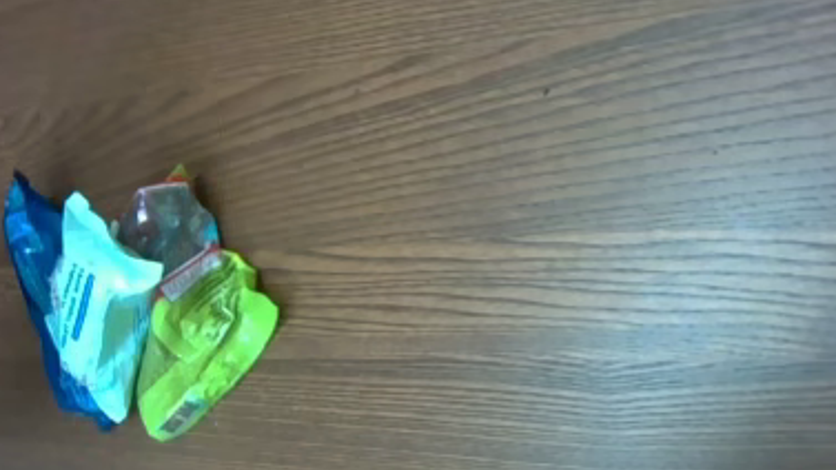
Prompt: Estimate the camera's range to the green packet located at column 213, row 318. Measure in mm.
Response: 460

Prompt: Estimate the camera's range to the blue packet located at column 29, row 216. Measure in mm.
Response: 504

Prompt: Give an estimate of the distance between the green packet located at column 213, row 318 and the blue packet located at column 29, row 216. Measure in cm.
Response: 17.1

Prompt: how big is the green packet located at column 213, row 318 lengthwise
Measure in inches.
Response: 4.3

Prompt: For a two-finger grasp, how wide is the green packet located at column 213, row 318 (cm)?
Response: 7.3

